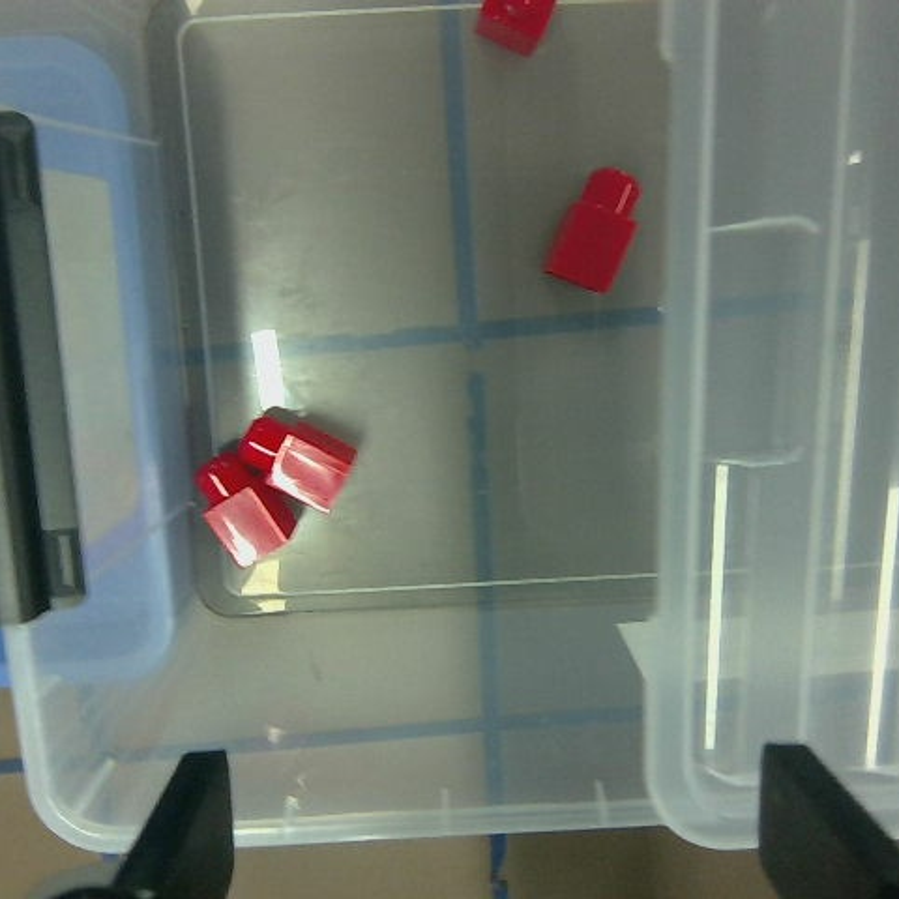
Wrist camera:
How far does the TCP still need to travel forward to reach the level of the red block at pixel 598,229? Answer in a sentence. Along where the gripper points, the separation between its tips and the red block at pixel 598,229 is 280 mm.
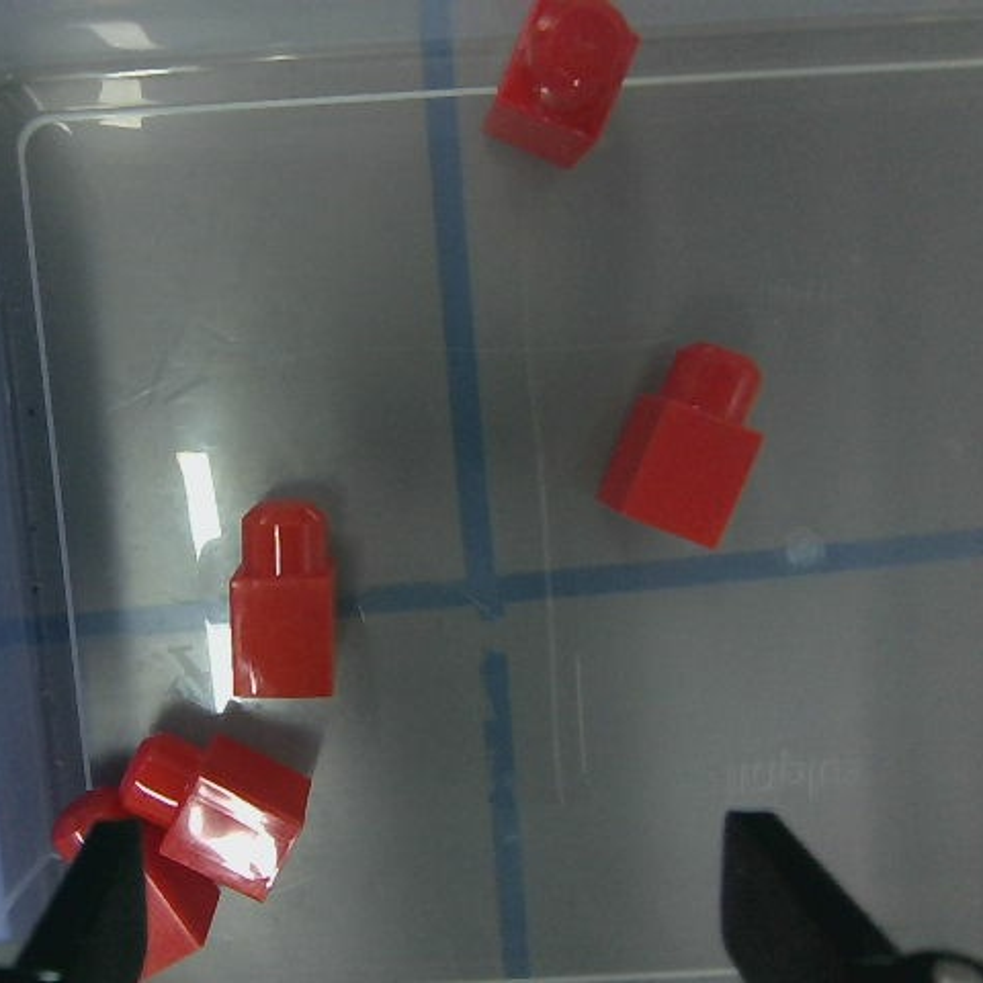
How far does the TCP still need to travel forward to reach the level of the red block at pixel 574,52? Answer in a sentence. Along where the gripper points, the separation between its tips and the red block at pixel 574,52 is 111 mm.
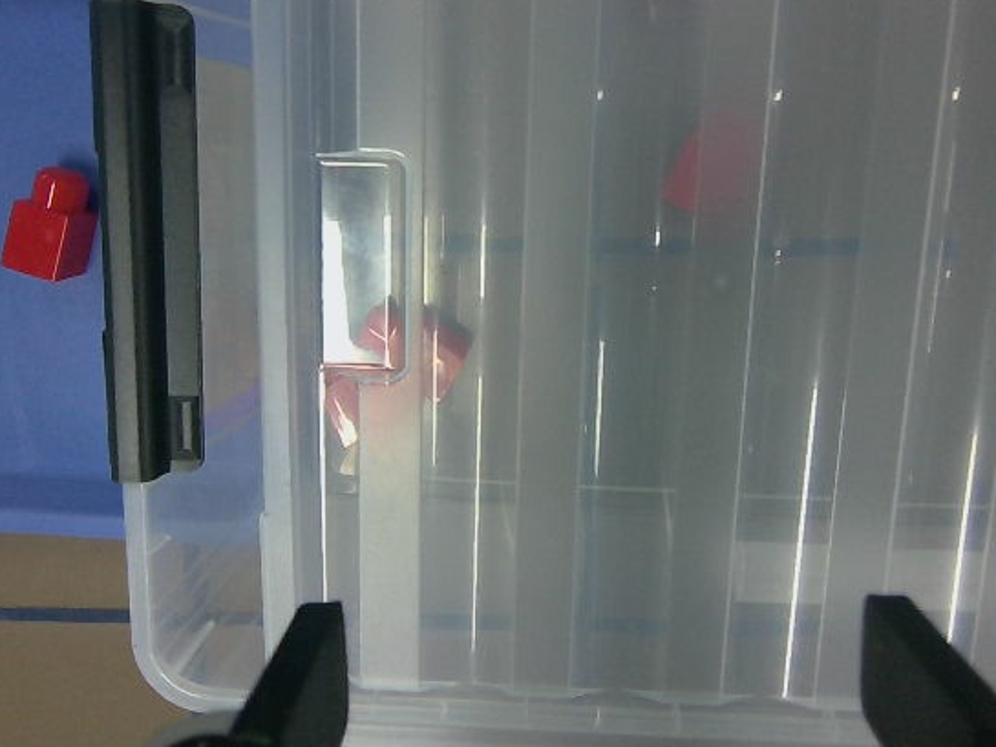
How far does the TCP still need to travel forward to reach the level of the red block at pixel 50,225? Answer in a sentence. Along where the gripper points, the separation between its tips and the red block at pixel 50,225 is 305 mm.
